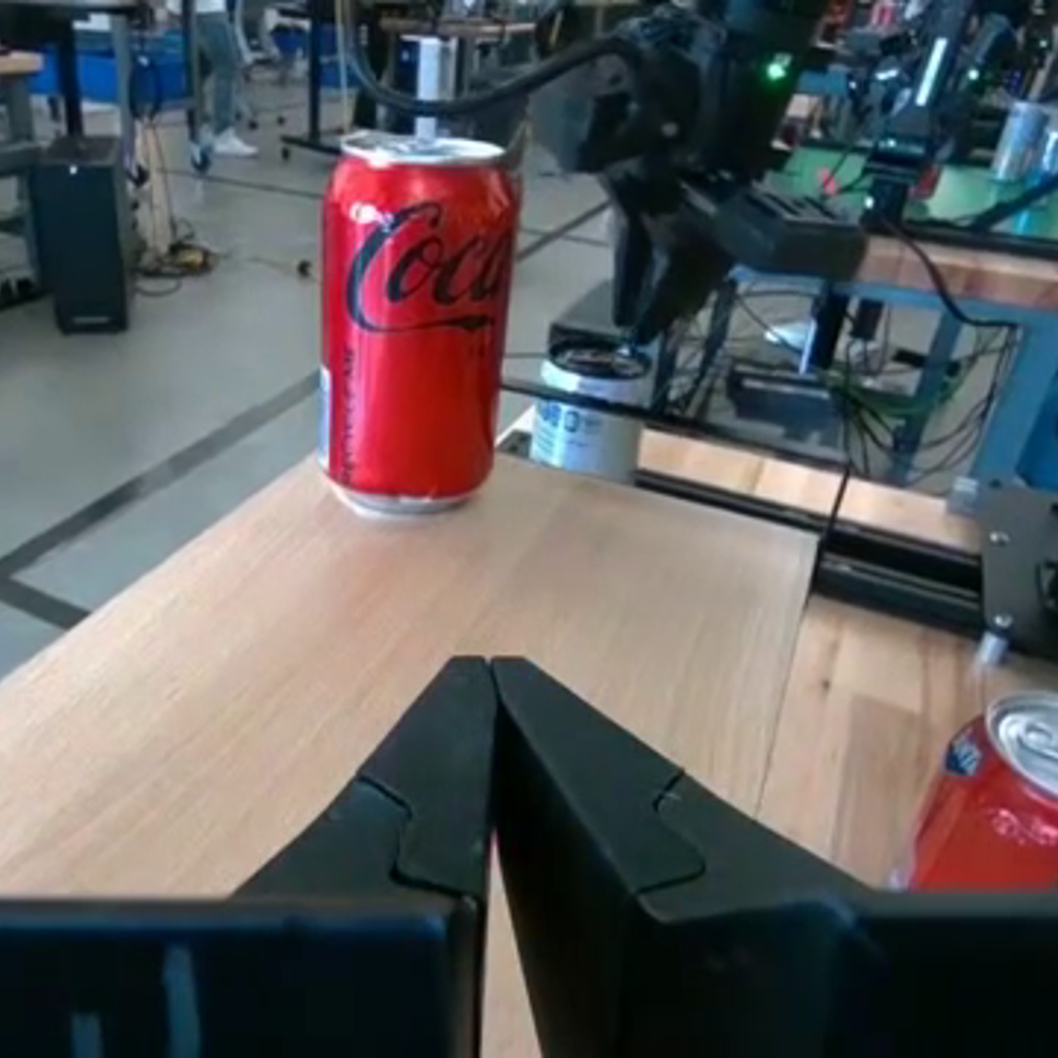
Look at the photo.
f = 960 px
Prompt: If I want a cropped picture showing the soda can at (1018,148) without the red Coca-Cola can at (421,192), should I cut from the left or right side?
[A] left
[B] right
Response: [A]

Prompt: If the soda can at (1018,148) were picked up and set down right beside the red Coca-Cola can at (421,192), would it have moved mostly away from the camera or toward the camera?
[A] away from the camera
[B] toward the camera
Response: [B]

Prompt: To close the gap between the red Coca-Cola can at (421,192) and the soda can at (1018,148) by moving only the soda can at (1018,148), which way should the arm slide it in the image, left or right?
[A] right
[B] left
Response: [B]

